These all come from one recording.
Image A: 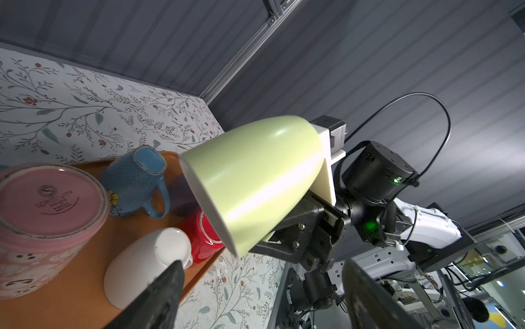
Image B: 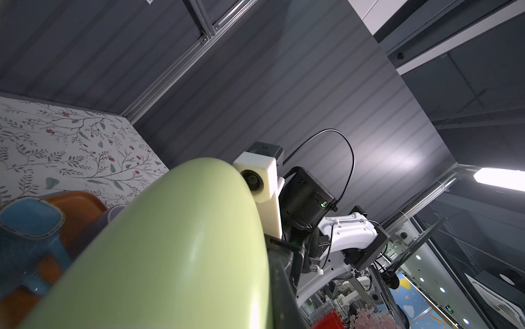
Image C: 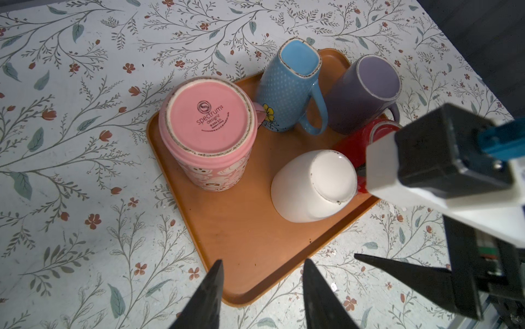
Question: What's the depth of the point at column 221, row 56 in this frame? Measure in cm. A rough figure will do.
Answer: 33

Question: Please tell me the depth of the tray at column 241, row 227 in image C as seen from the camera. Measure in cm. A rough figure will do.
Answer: 25

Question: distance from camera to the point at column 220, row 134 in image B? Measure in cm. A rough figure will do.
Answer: 76

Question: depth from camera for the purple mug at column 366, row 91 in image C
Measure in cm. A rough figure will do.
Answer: 25

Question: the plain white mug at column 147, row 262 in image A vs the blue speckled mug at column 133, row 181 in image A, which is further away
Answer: blue speckled mug

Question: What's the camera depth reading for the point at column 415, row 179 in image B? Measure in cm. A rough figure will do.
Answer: 77

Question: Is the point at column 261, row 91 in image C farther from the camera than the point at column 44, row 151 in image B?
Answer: No.

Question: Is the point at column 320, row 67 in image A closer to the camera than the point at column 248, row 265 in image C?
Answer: No.

